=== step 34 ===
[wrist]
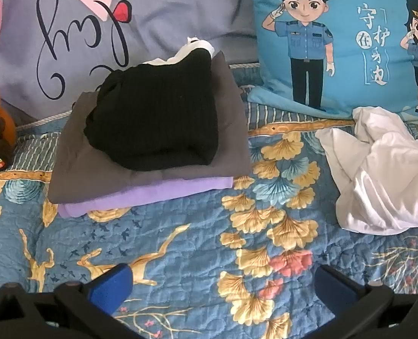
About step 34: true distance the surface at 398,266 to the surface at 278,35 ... 40 centimeters
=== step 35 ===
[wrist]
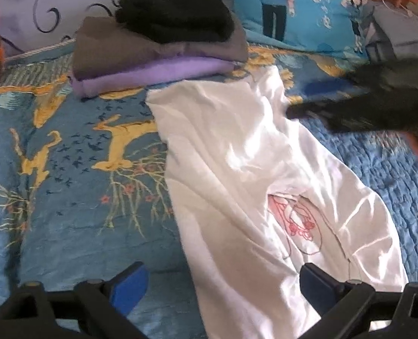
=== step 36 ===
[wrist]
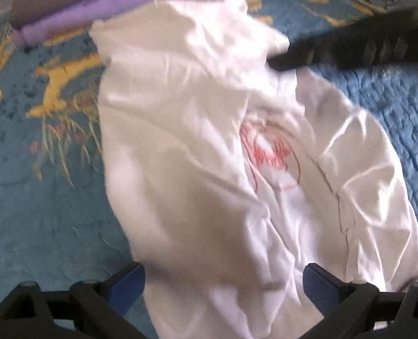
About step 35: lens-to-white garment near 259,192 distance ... 27 centimeters
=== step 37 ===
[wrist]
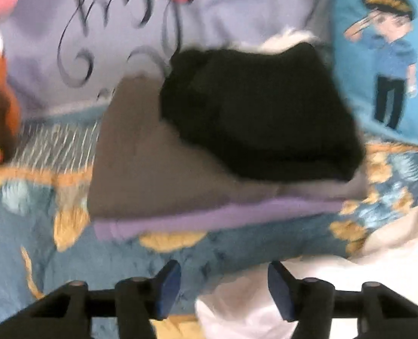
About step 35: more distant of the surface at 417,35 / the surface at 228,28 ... the surface at 417,35
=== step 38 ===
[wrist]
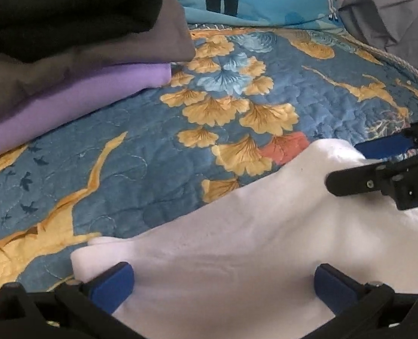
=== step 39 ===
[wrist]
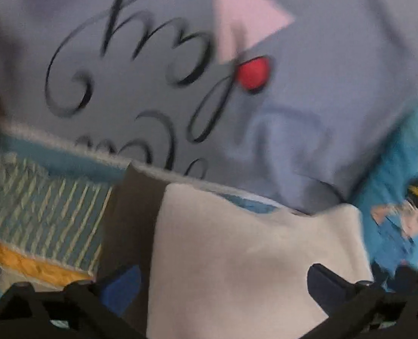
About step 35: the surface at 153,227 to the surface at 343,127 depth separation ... 6 centimeters
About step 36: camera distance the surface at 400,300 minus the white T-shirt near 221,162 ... -11 centimeters
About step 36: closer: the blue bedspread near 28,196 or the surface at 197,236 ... the surface at 197,236
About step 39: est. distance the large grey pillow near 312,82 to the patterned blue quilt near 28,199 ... 38 centimeters
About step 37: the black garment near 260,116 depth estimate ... 20 centimeters
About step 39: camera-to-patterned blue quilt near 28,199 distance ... 31 centimeters
